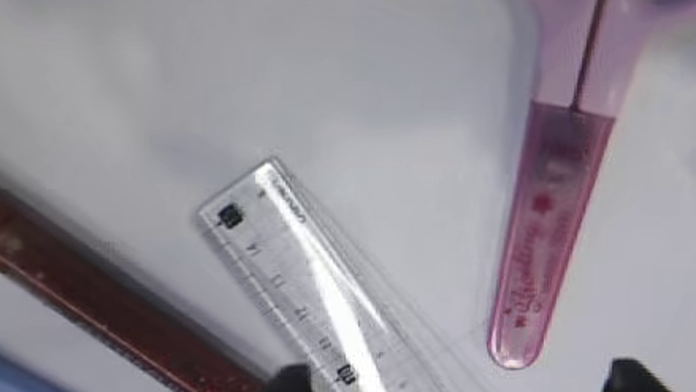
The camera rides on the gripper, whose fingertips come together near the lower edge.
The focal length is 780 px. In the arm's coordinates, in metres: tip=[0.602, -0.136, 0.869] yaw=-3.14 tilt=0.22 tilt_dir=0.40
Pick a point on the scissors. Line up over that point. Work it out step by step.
Scissors: pixel (596, 16)
Going straight down, the gripper lands at: (506, 192)
Gap right in the image: about 0.016 m
Gap up in the image: about 0.041 m
Image right, in the arm's axes = (cos(yaw), sin(yaw)) = (cos(-3.14), sin(-3.14)) = (-1.000, -0.002)
Image up, in the arm's axes = (-sin(yaw), cos(yaw)) = (0.002, -1.000)
Move = gap right * image right + gap up * image up = 0.016 * (-1.000, -0.002) + 0.041 * (0.002, -1.000) = (-0.016, -0.041) m
Goal = tip + move = (0.602, -0.136) + (-0.016, -0.041) = (0.586, -0.177) m
Distance to move = sqrt((-0.016)^2 + (-0.041)^2) = 0.044 m
Lined up before moving (within 0.02 m)? 0.044 >= 0.02, so no
